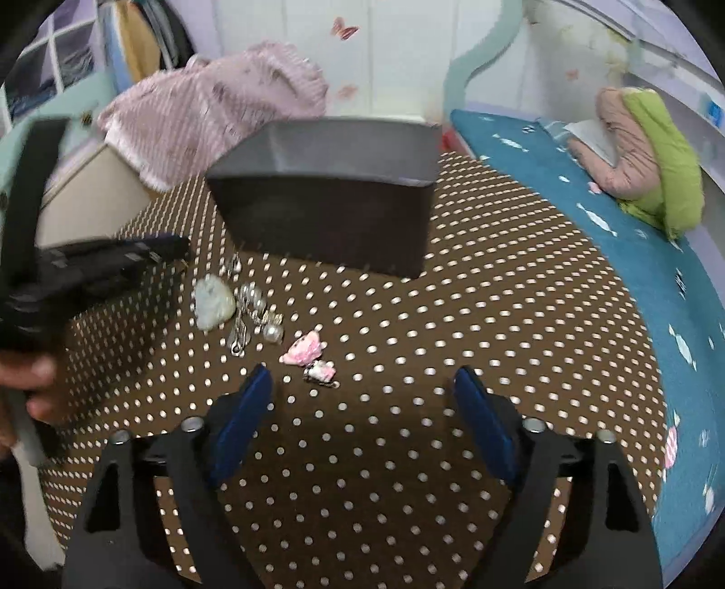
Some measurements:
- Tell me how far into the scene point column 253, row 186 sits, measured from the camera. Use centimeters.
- From the lens, point column 253, row 186 is about 14.3cm away.
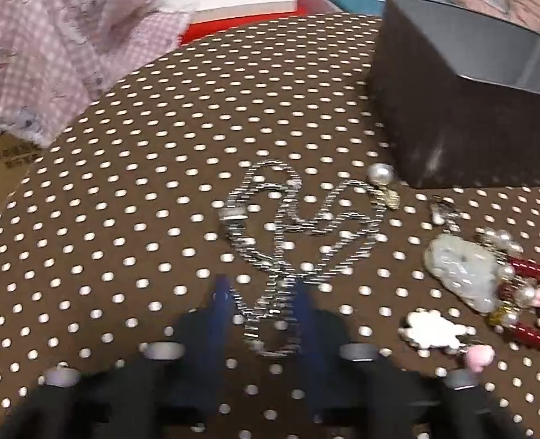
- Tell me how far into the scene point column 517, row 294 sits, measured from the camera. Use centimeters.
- From the lens, point column 517, row 294 is about 12.3cm away.
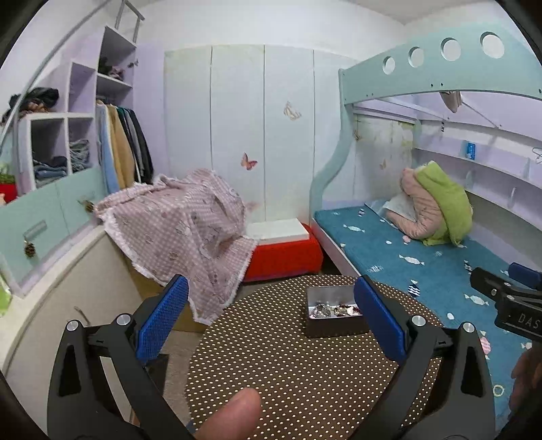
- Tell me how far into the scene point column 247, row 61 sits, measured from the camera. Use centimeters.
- From the lens, point column 247, row 61 is about 121.9cm away.
